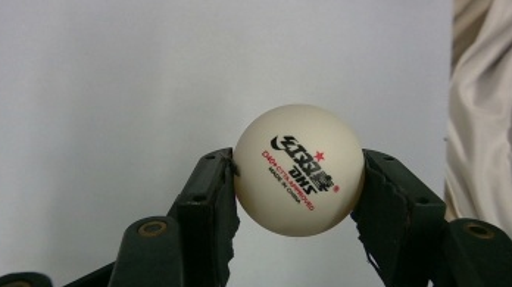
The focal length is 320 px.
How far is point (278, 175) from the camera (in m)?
0.09
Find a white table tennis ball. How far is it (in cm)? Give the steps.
Pixel: (306, 197)
Edge pixels: (239, 170), (362, 170)
Apparent span = 362 − 239 = 123 px
True span ≈ 3.6 cm
Distance = focal length × true span / apparent span = 320 × 3.6 / 123 = 9.4 cm
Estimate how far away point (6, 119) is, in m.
0.20
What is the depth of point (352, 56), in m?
0.23
